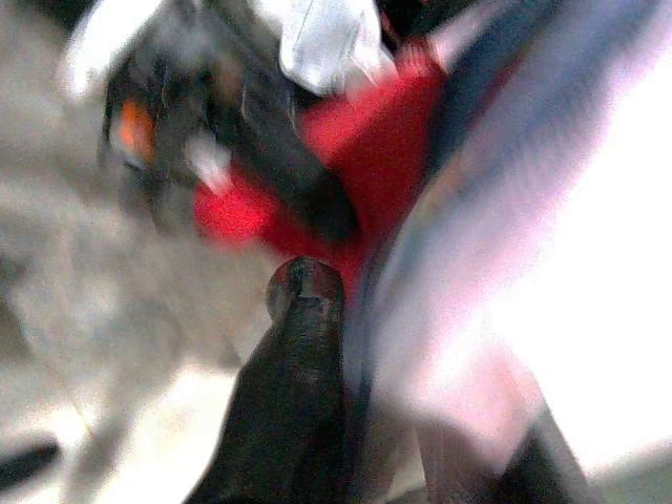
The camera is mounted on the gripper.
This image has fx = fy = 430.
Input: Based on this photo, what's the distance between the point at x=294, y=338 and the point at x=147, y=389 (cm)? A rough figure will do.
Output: 75 cm
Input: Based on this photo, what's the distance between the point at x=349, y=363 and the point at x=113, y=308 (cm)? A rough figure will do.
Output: 82 cm
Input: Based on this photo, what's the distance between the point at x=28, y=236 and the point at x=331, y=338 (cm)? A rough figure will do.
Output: 94 cm
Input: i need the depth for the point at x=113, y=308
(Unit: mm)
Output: The point at x=113, y=308 sits about 772 mm away.
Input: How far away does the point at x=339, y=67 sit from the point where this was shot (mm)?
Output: It's roughly 342 mm from the lens.
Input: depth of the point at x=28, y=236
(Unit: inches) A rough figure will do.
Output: The depth is 31 in.
